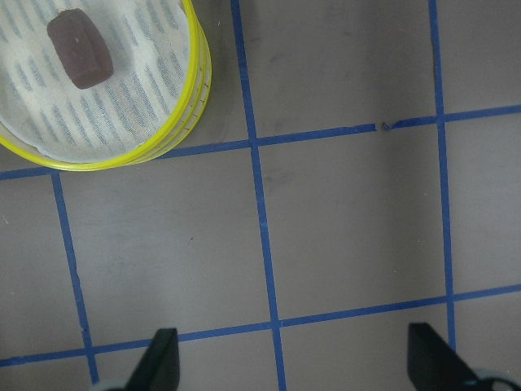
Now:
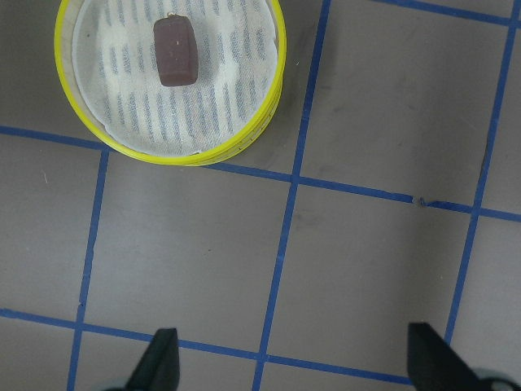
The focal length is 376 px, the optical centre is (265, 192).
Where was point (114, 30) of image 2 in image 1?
[13, 45]
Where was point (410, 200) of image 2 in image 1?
[373, 128]
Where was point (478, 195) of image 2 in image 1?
[438, 103]
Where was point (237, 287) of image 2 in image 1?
[230, 265]
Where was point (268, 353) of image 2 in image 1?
[280, 318]
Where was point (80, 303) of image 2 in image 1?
[83, 329]
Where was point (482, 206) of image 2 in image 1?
[445, 112]
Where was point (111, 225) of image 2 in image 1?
[87, 244]
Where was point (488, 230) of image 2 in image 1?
[457, 134]
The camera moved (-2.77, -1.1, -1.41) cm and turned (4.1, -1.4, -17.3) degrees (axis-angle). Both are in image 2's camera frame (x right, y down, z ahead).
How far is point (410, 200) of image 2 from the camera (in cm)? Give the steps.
Match in image 1: (373, 128)
Lens distortion: small
Corrected for the turn = (373, 128) rotated by (-4.1, 1.4, 17.3) degrees = (392, 191)
Parallax in x = 392 − 410 = -18 px
Pixels from centre = 392 − 265 = 127 px
Depth = (focal length × move right − pixels from centre × move ahead) / parallax = (376 × (-2.77) − 127 × (-1.41)) / (-18) = (-1041.52 − (-179.07)) / (-18) = -862.45 / (-18) = 47.9 cm
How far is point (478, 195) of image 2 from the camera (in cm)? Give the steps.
Match in image 1: (438, 103)
Lens distortion: small
Corrected for the turn = (438, 103) rotated by (-4.1, 1.4, 17.3) degrees = (462, 186)
Parallax in x = 462 − 478 = -16 px
Pixels from centre = 462 − 265 = 197 px
Depth = (focal length × move right − pixels from centre × move ahead) / parallax = (376 × (-2.77) − 197 × (-1.41)) / (-16) = (-1041.52 − (-277.77)) / (-16) = -763.75 / (-16) = 47.7 cm
